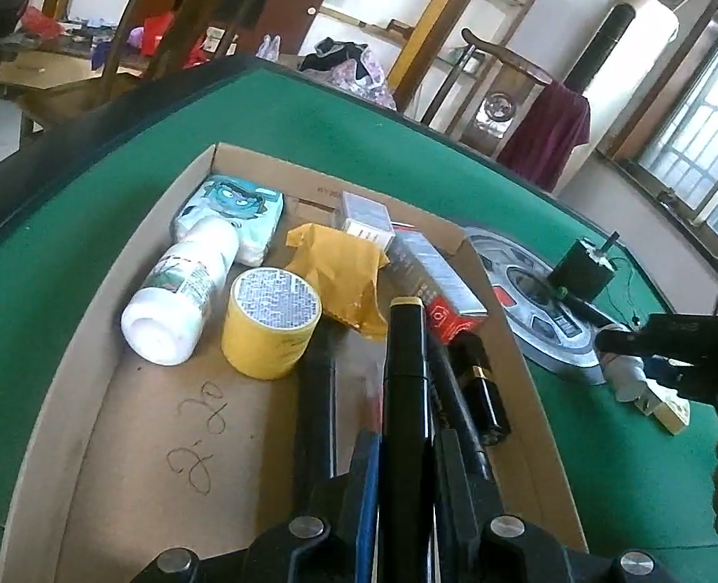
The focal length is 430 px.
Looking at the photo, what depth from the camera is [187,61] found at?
81.3 centimetres

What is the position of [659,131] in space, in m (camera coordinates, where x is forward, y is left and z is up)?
(1.564, -1.380, 0.807)

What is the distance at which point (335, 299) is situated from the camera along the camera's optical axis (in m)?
0.201

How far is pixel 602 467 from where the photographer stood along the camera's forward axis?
229 mm

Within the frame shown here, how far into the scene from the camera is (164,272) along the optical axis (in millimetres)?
159

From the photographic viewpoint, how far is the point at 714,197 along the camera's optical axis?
1.166 m

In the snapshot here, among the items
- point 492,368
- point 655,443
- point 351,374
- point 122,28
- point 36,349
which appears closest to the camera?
point 36,349

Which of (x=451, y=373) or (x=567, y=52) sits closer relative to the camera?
(x=451, y=373)

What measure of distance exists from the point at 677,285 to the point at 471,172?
3.752ft

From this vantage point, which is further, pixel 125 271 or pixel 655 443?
pixel 655 443

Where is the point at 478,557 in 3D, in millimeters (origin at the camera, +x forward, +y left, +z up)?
(63, -20, -47)

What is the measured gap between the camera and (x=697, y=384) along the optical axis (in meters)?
0.231

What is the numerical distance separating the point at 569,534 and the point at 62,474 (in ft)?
0.640

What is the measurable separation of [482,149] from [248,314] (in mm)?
1262

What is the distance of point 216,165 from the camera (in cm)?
26.1

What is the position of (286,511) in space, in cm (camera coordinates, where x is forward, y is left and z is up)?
(13.8, 2.8, -7.8)

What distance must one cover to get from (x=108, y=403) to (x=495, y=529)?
0.143 metres

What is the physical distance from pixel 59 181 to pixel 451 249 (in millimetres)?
278

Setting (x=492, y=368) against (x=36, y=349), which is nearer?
(x=36, y=349)

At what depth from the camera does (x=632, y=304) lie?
1.652 ft

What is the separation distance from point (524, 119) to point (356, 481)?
4.398 feet

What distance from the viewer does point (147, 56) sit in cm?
160.0

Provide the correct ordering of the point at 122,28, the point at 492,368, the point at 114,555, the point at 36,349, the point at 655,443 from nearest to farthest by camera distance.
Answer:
1. the point at 114,555
2. the point at 36,349
3. the point at 492,368
4. the point at 655,443
5. the point at 122,28
